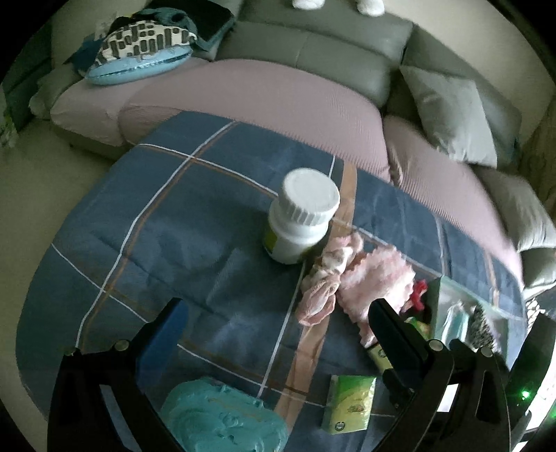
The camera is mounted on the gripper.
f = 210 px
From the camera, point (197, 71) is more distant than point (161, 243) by 28.5 centimetres.
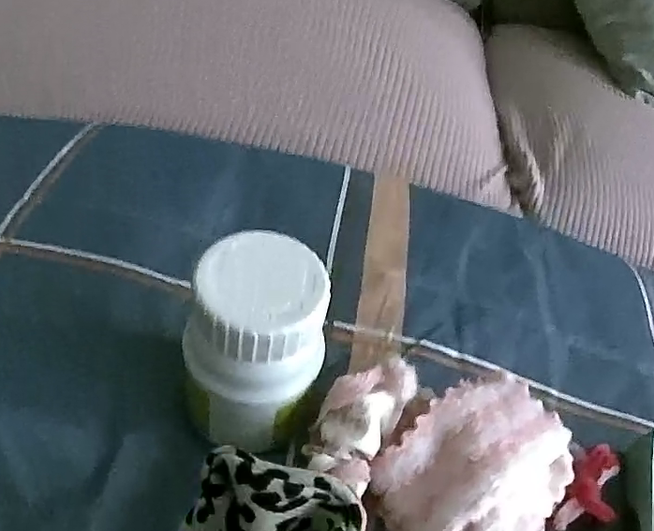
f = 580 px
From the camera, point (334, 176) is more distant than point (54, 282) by 11.0 centimetres.
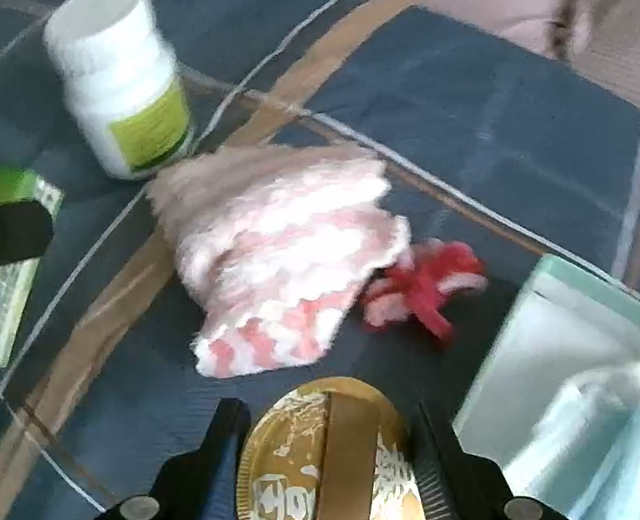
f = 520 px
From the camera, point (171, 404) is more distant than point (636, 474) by 4.6 centimetres.
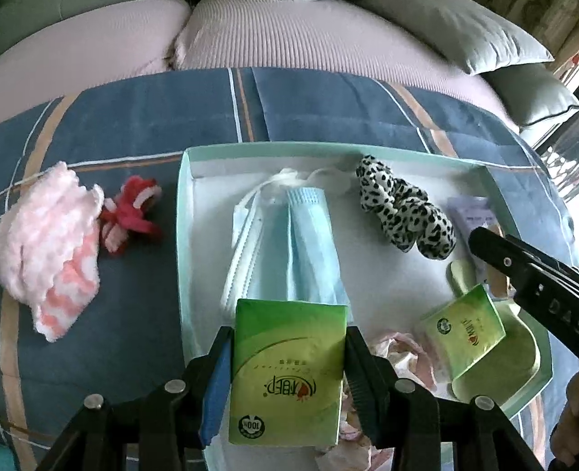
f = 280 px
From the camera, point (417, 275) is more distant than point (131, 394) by 6.7 centimetres.
